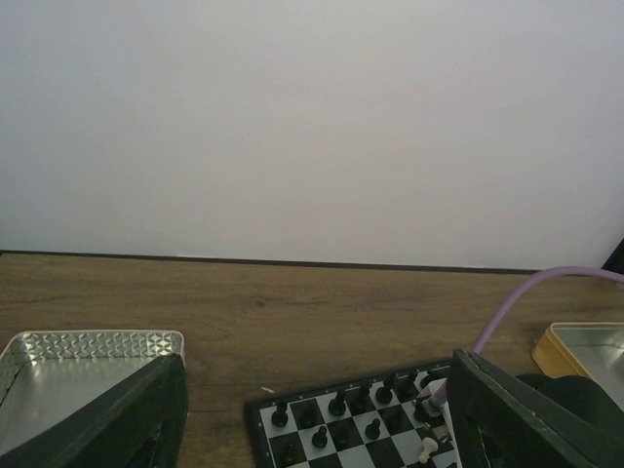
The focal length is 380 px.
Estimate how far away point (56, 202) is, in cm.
56.1
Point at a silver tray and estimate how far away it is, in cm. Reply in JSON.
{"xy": [53, 370], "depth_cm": 41.8}
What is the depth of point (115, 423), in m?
0.06
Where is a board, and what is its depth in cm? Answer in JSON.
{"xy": [397, 448], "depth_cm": 39.4}
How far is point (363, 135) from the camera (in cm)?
58.0
